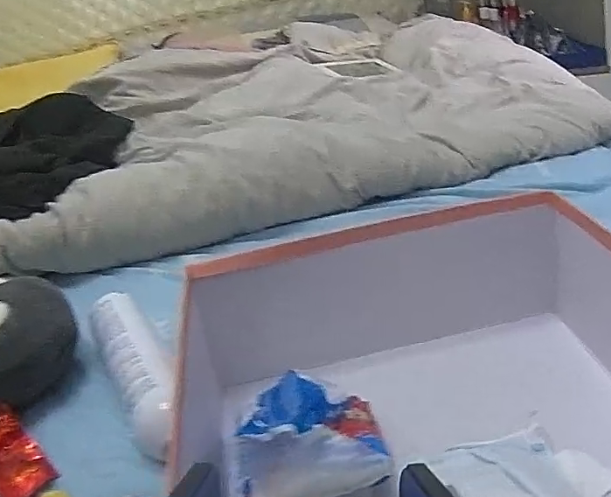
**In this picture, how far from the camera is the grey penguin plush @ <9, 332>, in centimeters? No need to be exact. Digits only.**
52

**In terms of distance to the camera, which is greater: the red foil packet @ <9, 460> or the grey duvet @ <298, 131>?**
grey duvet

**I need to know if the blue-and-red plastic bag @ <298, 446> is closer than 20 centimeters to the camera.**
No

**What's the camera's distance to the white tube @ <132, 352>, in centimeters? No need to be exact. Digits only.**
52

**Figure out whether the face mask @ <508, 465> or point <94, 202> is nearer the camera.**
face mask @ <508, 465>

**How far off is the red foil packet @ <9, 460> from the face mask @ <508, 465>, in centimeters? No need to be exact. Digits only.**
39

